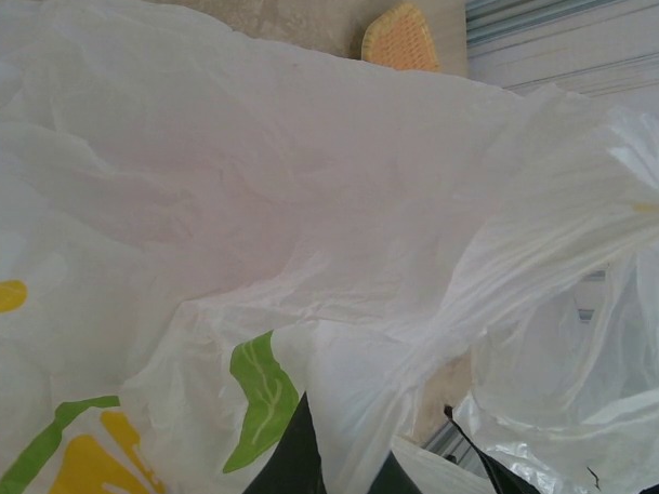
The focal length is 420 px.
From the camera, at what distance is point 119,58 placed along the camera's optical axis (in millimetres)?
228

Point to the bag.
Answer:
(310,208)

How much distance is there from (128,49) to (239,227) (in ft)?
0.38

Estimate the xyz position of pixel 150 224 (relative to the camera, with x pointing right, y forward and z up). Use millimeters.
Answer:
(-102, 240, 13)

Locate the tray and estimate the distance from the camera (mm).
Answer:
[402, 45], 510 mm

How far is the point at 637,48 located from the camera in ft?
2.16

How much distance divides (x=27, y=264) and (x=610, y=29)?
0.84 meters

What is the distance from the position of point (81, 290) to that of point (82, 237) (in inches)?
1.10

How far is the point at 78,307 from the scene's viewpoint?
0.713ft

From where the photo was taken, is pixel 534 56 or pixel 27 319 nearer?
pixel 27 319

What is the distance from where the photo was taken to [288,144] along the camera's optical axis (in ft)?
0.87

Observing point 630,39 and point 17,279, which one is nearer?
point 17,279

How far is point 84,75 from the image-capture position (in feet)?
0.71

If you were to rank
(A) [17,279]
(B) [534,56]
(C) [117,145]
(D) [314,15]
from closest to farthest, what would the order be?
(A) [17,279]
(C) [117,145]
(D) [314,15]
(B) [534,56]

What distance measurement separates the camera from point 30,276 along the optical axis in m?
0.20

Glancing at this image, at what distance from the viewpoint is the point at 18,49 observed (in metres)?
0.20

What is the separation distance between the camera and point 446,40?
0.67 meters

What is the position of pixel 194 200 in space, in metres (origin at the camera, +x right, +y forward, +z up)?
(-0.082, 0.256, 0.028)

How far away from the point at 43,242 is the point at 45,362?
0.196 feet
